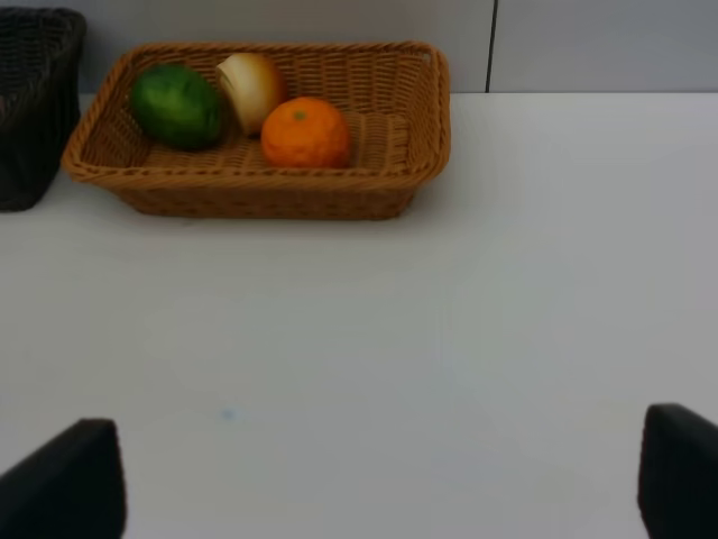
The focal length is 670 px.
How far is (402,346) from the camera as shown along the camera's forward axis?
1.497 feet

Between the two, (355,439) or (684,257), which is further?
(684,257)

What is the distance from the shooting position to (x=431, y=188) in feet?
1.870

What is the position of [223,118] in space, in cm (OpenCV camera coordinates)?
(-11.9, -14.0, 60.7)

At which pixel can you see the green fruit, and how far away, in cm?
(176, 106), 56.8 cm

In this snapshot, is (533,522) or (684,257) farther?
(684,257)

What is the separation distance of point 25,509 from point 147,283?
0.435 m

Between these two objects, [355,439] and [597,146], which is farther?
[597,146]

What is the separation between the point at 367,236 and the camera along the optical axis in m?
0.534

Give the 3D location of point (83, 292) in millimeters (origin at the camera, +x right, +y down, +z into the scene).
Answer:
(-203, 13, 506)

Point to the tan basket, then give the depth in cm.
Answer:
[415,122], 59.3 cm

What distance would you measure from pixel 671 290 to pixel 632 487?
0.161m

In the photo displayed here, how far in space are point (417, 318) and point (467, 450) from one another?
105 millimetres

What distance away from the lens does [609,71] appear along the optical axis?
639 millimetres

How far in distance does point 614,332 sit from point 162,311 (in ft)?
1.032

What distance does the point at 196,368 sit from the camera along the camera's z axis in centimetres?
45.2

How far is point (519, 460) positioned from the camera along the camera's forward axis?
0.395m

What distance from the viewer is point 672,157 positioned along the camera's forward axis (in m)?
0.581

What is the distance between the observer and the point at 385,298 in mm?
487

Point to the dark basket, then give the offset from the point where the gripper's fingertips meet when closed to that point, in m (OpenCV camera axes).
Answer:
(34, 101), offset (-0.252, -0.163, 0.404)
